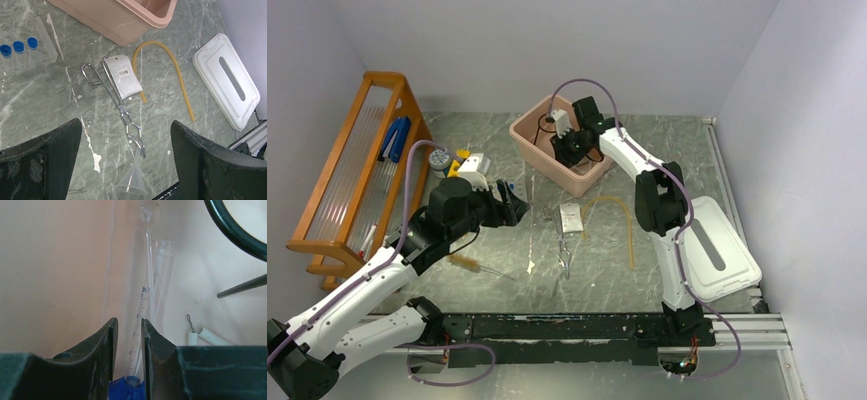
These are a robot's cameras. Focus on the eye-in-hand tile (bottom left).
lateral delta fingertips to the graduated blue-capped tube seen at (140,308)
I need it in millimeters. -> 10 millimeters to the right.
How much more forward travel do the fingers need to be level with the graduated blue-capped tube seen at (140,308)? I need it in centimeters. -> 4.1 centimeters.
